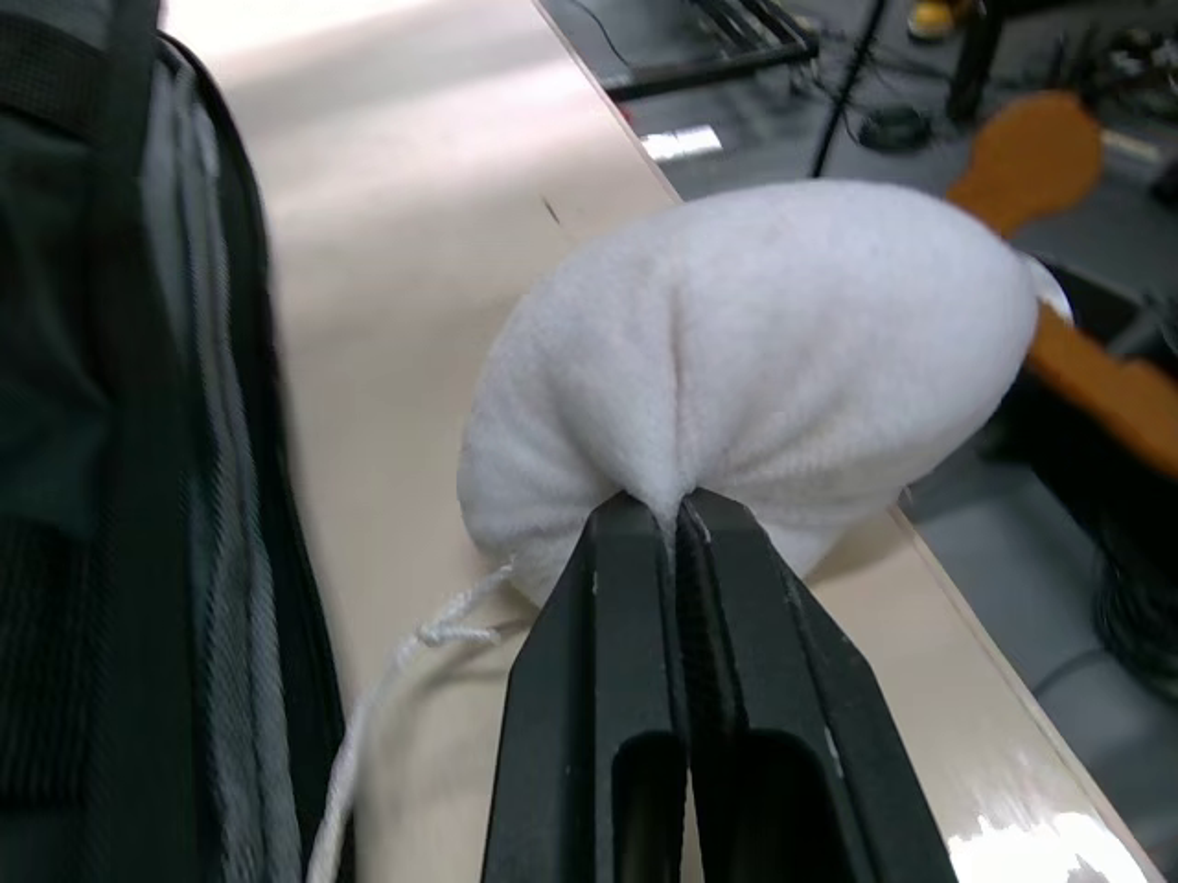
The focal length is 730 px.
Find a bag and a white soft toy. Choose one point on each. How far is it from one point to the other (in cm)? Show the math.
Bag: pixel (173, 718), depth ≈ 9.5 cm
White soft toy: pixel (786, 348), depth ≈ 9.4 cm
Difference in the image plane ≈ 9.4 cm
Depth difference = 9.5 − 9.4 = 0.1 cm
Distance = √(difference in the image plane² + depth difference²) = √(9.4² + 0.1²) = 9.4 cm
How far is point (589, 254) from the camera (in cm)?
10.5
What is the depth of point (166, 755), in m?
0.093
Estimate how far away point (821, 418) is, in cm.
9.5
